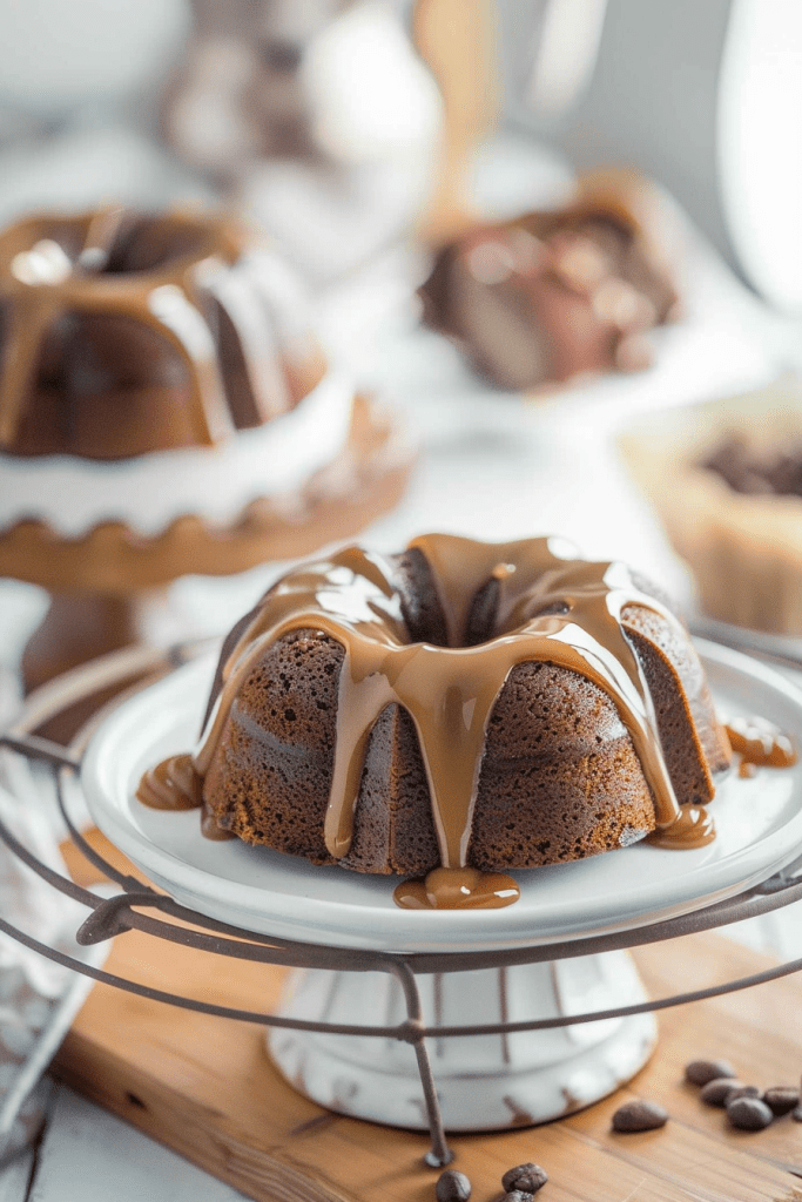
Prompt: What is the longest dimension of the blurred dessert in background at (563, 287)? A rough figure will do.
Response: 4 inches

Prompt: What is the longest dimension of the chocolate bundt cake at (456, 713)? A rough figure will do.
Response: 5 inches

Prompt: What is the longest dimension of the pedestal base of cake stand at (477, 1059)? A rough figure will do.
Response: 3 inches

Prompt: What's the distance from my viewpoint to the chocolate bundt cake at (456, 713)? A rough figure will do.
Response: 18 inches

